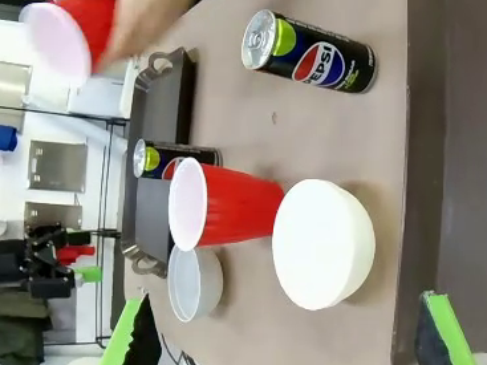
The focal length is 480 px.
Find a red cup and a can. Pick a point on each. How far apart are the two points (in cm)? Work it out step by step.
Red cup: pixel (218, 205), depth ≈ 46.5 cm
Can: pixel (280, 45), depth ≈ 36.6 cm
Difference across the image ≈ 14.4 cm
Depth difference = 46.5 − 36.6 = 9.9 cm
Straight-line distance = √(difference across the image² + depth difference²) = √(14.4² + 9.9²) = 17.5 cm
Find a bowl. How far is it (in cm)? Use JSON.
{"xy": [191, 296], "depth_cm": 62.2}
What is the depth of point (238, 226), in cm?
49.2
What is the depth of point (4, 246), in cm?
55.5
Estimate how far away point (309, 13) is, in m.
0.520
